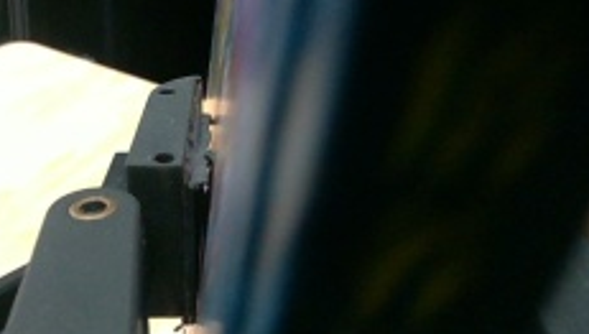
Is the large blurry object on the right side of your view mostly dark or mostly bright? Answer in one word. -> Dark
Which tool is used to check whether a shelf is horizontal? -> A spirit level
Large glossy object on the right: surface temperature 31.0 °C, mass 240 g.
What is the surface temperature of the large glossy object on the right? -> 31.0 °C
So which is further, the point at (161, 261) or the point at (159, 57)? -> The point at (159, 57).
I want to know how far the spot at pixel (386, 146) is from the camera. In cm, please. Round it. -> Approximately 4 centimeters.
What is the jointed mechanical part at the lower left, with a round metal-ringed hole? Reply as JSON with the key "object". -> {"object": "gripper finger"}
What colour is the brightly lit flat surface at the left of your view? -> Cream or pale yellow
